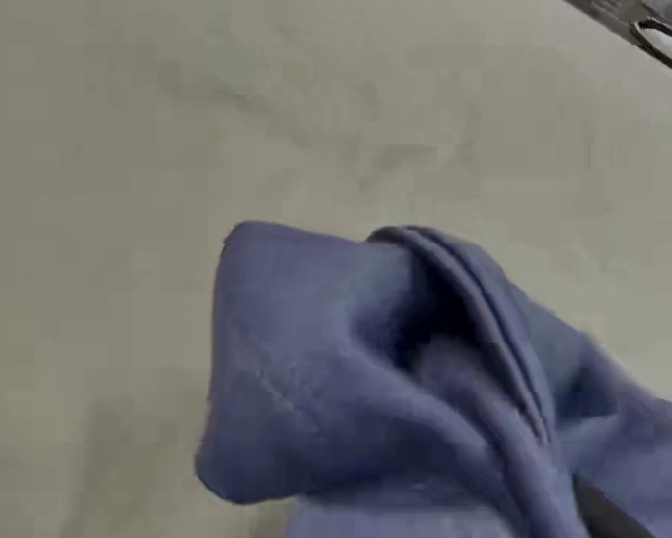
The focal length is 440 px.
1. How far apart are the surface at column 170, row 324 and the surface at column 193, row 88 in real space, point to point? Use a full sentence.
As the crow flies, the surface at column 170, row 324 to the surface at column 193, row 88 is 169 mm.
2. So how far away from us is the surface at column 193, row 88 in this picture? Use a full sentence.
The surface at column 193, row 88 lies at roughly 277 mm from the camera.
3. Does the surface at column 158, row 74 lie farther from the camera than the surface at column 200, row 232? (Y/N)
Y
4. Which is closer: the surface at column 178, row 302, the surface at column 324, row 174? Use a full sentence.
In the depth comparison of the surface at column 178, row 302 and the surface at column 324, row 174, the closer one is the surface at column 178, row 302.
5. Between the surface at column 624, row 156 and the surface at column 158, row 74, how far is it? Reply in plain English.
Straight-line distance, the surface at column 158, row 74 to the surface at column 624, row 156: 422 mm.
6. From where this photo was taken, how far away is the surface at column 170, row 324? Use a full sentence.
The estimated depth of the surface at column 170, row 324 from the camera is 185 mm.
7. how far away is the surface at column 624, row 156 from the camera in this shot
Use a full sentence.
Looking through the camera, the surface at column 624, row 156 is about 363 mm away.
